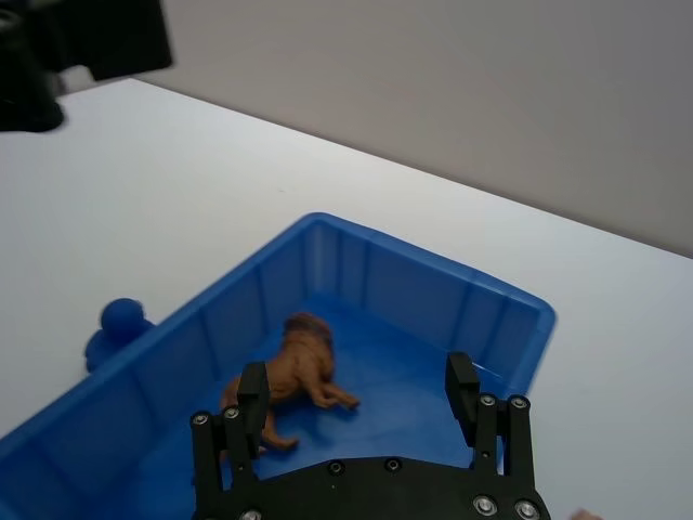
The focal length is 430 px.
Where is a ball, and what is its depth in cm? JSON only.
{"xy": [120, 321], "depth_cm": 27.7}
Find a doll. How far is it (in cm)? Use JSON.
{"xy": [300, 361], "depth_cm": 25.7}
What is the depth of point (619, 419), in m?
0.276
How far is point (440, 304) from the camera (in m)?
0.289
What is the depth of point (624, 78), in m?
0.368
